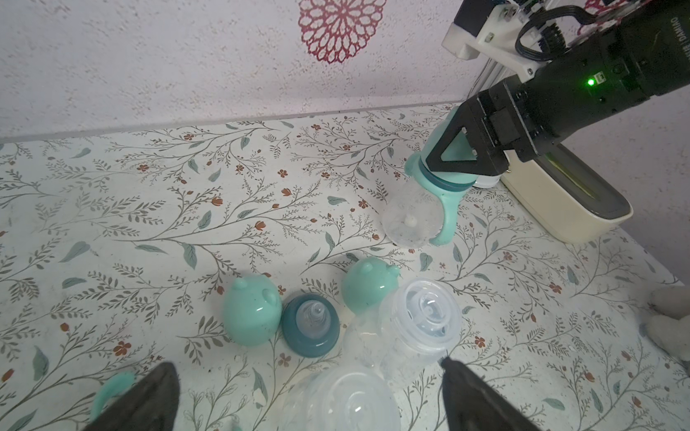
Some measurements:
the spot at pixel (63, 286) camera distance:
27.2 cm
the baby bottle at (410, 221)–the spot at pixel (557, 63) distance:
20.7 cm
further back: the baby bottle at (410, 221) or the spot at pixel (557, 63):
the baby bottle at (410, 221)
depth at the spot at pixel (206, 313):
29.7 cm
